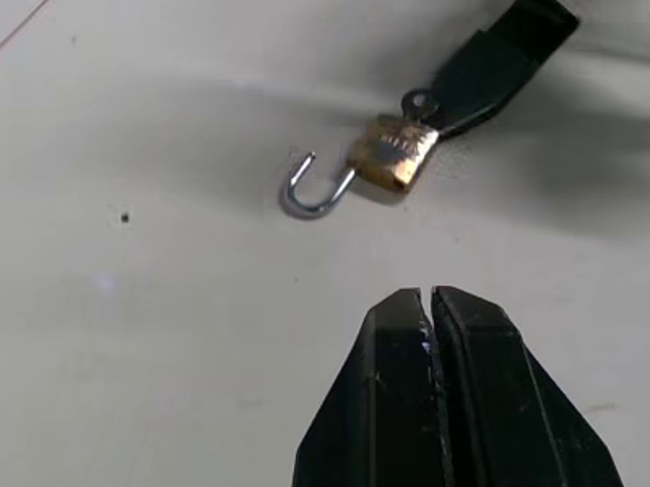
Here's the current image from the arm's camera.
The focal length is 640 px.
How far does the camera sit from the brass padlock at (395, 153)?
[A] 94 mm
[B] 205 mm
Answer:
[B]
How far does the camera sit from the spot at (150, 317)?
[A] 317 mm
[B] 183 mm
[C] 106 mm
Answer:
[B]
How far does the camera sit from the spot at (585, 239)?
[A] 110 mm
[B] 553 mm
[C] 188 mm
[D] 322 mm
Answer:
[C]
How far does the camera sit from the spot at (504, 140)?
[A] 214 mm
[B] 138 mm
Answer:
[A]
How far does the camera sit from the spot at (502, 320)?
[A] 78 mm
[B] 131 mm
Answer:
[A]
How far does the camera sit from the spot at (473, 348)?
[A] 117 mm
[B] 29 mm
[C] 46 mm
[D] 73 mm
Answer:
[D]
